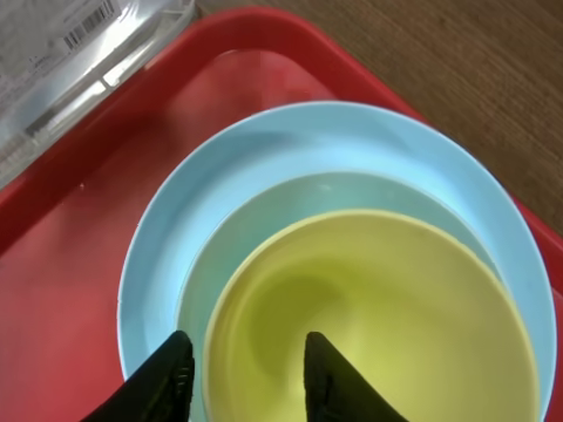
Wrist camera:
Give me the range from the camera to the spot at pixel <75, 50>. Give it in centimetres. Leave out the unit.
15.6
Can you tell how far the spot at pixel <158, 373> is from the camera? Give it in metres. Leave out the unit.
0.068
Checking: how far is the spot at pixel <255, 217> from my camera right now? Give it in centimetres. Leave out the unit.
13.9
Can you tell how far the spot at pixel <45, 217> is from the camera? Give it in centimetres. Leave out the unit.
17.0
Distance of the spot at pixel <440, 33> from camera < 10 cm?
no
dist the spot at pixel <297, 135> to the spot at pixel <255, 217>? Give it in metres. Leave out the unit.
0.065
